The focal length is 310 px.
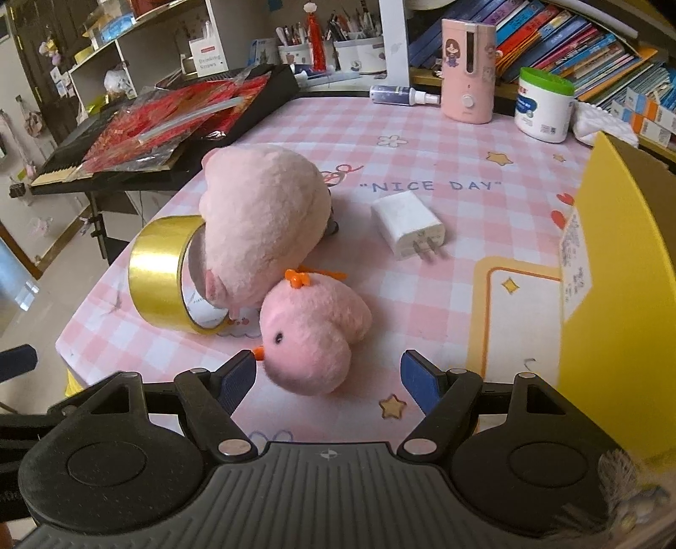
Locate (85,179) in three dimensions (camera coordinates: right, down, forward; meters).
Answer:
(-0.543, -0.227, 0.529)

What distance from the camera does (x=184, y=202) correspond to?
0.365m

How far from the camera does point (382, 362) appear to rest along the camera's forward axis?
19.9cm

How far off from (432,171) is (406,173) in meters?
0.031

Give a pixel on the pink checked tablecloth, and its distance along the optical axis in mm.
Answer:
(423, 127), 412 mm

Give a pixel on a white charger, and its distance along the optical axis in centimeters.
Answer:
(408, 230), 23.4 centimeters

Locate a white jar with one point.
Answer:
(543, 106)

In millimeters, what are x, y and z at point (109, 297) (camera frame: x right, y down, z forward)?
(-228, 18, 274)

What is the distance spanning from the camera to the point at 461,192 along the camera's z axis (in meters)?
0.301

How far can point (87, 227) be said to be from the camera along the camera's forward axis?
74.94 inches

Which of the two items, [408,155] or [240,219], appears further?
[408,155]

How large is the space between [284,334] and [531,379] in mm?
115

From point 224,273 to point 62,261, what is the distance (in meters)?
2.441

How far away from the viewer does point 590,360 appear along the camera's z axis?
0.127m

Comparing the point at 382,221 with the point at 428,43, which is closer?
the point at 382,221

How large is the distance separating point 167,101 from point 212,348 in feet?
1.949

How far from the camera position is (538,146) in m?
0.357

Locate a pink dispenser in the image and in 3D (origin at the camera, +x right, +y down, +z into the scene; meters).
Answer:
(467,70), at (0.202, -0.302, 0.345)

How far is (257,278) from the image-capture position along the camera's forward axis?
182mm

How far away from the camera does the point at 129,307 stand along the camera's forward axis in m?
0.261

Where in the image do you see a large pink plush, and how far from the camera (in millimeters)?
(262,228), 170 millimeters

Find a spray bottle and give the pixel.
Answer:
(402, 95)

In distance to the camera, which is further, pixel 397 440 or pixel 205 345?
pixel 205 345
